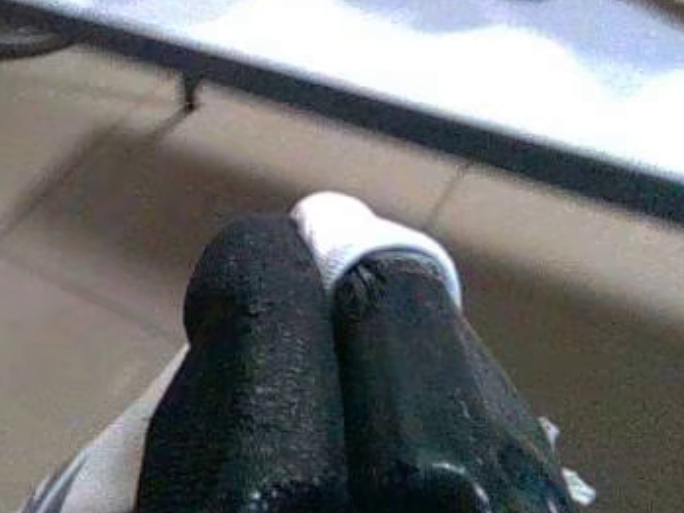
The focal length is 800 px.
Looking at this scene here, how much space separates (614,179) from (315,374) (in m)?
0.167

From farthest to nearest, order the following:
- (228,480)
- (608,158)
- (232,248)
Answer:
(608,158), (232,248), (228,480)

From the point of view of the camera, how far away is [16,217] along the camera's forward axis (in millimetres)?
1116

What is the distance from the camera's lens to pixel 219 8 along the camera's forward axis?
0.252m

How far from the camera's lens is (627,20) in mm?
244

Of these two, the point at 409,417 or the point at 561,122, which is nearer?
the point at 409,417

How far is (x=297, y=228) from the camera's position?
0.092 meters

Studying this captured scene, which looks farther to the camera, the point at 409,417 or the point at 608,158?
the point at 608,158

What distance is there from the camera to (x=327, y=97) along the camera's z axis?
239 millimetres

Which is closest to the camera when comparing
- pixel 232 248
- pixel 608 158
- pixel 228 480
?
pixel 228 480

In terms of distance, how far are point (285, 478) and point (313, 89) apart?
0.634 feet

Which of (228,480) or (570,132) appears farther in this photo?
(570,132)

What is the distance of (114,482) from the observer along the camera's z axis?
0.342 feet

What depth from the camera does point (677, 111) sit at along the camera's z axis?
220mm

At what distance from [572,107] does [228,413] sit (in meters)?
0.183

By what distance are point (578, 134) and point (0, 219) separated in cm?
105.8

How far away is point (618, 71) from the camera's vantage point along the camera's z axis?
0.756ft

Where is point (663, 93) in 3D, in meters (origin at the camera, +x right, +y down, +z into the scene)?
(0.087, -0.045, 0.224)

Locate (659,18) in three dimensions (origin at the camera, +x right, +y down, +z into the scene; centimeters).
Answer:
(9.4, -7.2, 24.4)

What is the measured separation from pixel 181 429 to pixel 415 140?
0.178m

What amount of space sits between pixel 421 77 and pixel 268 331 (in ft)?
0.573

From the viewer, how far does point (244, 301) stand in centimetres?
7.3

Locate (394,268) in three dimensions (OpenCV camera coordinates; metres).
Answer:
(0.005, 0.001, 0.083)
